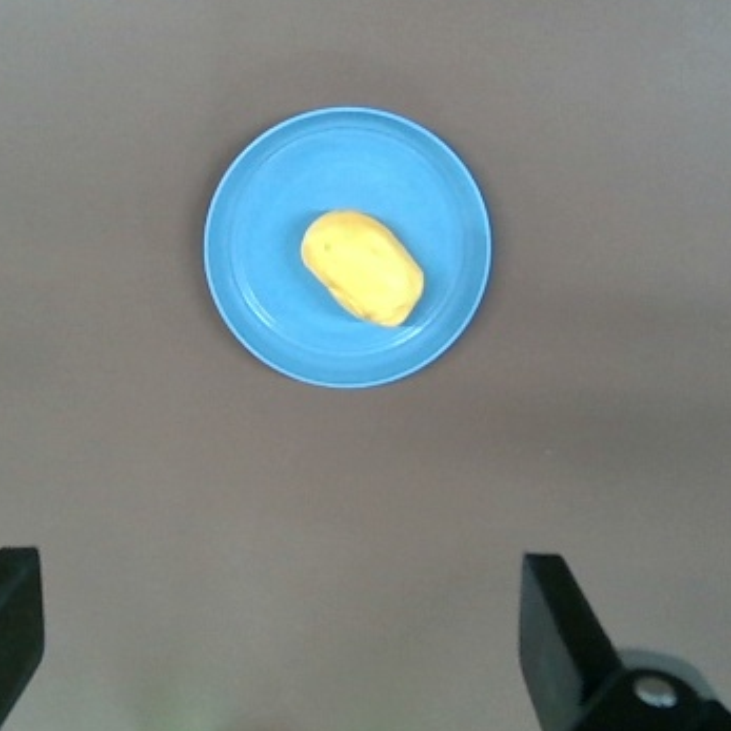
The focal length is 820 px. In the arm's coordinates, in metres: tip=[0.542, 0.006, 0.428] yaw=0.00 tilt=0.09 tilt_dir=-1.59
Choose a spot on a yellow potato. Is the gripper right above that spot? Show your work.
Yellow potato: at (352, 251)
Going straight down, the gripper lands at: (321, 244)
Offset right in the image ≈ 0.021 m
Offset up in the image ≈ -0.004 m
Image right, in the arm's axes = (cos(yaw), sin(yaw)) = (cos(0.00), sin(0.00)) = (1.000, 0.000)
Image up, in the arm's axes = (-sin(yaw), cos(yaw)) = (0.000, 1.000)
Move = offset right * image right + offset up * image up = 0.021 * (1.000, 0.000) + (-0.004) * (0.000, 1.000) = (0.021, -0.004) m
New position = tip + move = (0.542, 0.006) + (0.021, -0.004) = (0.563, 0.002) m
Length of the move = sqrt(0.021^2 + (-0.004)^2) = 0.021 m
Lined up (within 0.02 m)? 0.021 >= 0.02, so no
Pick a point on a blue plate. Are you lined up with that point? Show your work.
Blue plate: at (340, 156)
Going straight down, the gripper lands at: (321, 244)
Offset right in the image ≈ 0.013 m
Offset up in the image ≈ 0.056 m
Image right, in the arm's axes = (cos(yaw), sin(yaw)) = (cos(0.00), sin(0.00)) = (1.000, 0.000)
Image up, in the arm's axes = (-sin(yaw), cos(yaw)) = (0.000, 1.000)
Move = offset right * image right + offset up * image up = 0.013 * (1.000, 0.000) + 0.056 * (0.000, 1.000) = (0.013, 0.056) m
New position = tip + move = (0.542, 0.006) + (0.013, 0.056) = (0.555, 0.062) m
Length of the move = sqrt(0.013^2 + 0.056^2) = 0.057 m
Lined up (within 0.02 m)? 0.057 >= 0.02, so no
